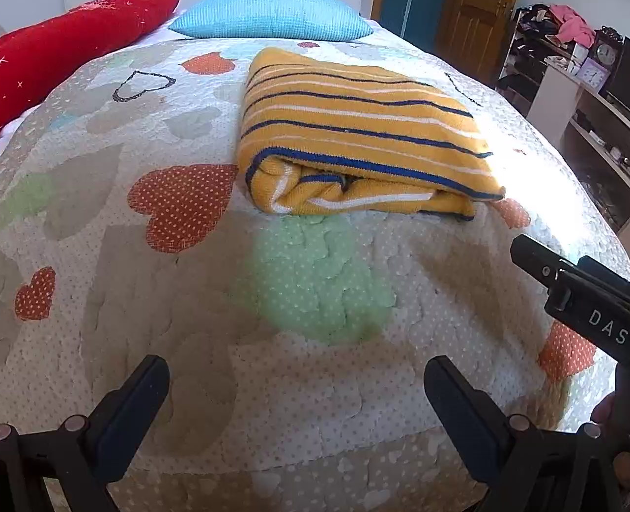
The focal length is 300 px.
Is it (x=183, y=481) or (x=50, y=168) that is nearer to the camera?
(x=183, y=481)

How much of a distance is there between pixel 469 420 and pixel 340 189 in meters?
0.157

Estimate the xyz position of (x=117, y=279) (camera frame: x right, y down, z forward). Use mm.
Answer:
(-119, 13, 154)

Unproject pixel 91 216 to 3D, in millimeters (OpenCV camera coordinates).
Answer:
(-172, -33, 185)

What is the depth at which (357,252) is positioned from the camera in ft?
0.612

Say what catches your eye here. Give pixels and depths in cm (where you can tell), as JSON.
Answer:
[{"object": "blue pillow", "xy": [271, 14], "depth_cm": 47.5}, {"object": "quilted bedspread", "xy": [182, 294], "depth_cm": 15.4}, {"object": "yellow knit garment", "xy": [359, 137], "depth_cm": 19.8}, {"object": "red cushion", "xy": [5, 88]}]

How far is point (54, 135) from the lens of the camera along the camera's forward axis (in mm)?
257

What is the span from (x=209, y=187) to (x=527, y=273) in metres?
0.257

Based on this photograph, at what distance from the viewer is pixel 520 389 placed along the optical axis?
0.149 metres

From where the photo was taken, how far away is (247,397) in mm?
127

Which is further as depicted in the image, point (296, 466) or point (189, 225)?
point (189, 225)

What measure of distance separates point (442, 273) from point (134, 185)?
24.1cm

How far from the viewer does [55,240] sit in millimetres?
166

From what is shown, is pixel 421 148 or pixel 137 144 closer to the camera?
pixel 421 148

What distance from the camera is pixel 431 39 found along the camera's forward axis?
8.154 ft

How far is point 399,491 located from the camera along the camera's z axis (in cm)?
11.2

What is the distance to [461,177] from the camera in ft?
0.667

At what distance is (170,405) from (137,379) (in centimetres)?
4.9
